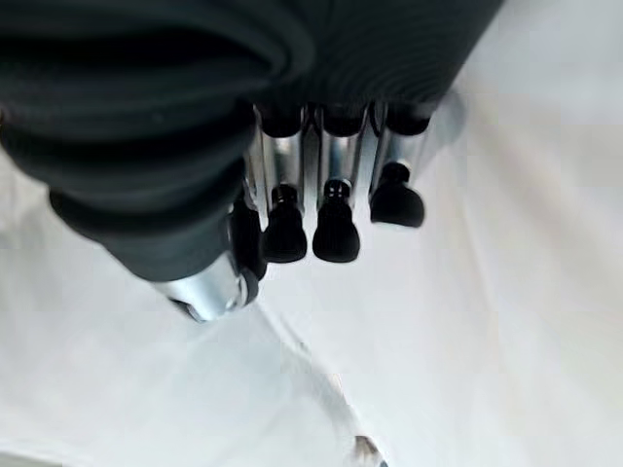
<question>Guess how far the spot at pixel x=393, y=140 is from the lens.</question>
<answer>The camera is 0.086 metres from the spot at pixel x=393, y=140.</answer>
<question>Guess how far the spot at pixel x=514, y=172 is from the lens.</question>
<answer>The camera is 0.084 metres from the spot at pixel x=514, y=172.</answer>
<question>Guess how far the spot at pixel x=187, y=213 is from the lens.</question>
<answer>The camera is 0.051 metres from the spot at pixel x=187, y=213.</answer>
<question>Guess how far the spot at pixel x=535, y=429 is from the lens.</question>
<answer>The camera is 0.125 metres from the spot at pixel x=535, y=429.</answer>
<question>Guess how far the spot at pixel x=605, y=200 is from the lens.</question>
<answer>The camera is 0.076 metres from the spot at pixel x=605, y=200.</answer>
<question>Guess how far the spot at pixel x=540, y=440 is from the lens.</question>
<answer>The camera is 0.126 metres from the spot at pixel x=540, y=440.</answer>
